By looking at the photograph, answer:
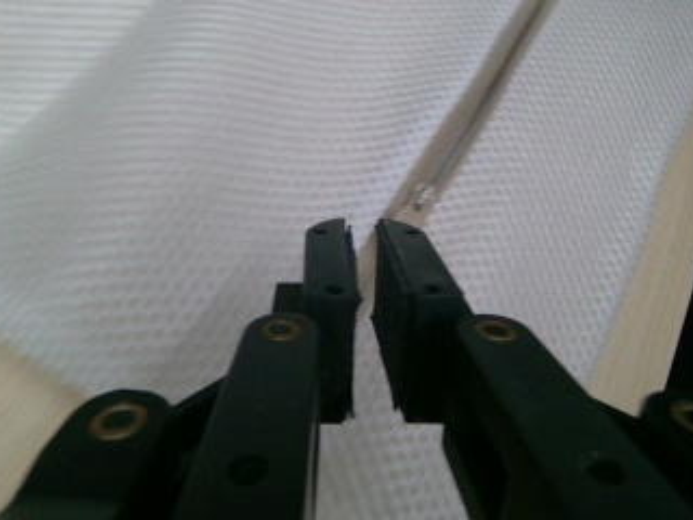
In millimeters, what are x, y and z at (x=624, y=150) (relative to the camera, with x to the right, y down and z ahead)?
(113, -44, 194)

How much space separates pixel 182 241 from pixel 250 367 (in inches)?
3.46

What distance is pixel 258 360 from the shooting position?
67 mm

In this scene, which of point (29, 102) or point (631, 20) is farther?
point (631, 20)

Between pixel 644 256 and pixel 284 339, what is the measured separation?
0.534 ft

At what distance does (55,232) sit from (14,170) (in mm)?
24

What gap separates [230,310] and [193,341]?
1.4 centimetres

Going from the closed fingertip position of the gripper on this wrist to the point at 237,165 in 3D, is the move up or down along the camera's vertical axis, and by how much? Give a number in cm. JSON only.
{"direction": "up", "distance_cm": 3.3}

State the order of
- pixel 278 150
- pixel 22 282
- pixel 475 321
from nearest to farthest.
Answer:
pixel 475 321
pixel 22 282
pixel 278 150

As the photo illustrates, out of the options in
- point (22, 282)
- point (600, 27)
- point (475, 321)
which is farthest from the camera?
point (600, 27)

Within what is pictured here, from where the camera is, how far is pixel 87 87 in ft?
0.491

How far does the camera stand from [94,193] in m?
0.140

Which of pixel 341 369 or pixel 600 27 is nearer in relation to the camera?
pixel 341 369

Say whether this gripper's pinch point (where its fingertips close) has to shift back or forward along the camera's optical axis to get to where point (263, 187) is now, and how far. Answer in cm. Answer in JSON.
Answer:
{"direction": "forward", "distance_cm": 4.3}

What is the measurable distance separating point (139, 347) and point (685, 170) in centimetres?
22.0

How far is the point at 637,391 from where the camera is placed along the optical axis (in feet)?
0.530

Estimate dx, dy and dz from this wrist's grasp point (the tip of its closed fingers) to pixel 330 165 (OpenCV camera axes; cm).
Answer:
(-1.1, -3.4, 4.9)

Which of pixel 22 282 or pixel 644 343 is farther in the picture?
pixel 644 343

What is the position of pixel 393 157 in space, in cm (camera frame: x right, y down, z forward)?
(1.6, -3.6, 16.7)

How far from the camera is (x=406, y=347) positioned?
0.268ft

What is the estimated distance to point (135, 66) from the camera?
15.5 cm

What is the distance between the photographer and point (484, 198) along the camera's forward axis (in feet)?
0.556

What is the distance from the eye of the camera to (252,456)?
5.2 cm

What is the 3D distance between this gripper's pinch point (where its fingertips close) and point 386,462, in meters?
0.061

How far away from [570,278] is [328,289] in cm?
11.9

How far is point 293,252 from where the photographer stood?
14.9cm

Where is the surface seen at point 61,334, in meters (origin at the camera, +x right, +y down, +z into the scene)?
(-0.079, 0.021, 0.127)
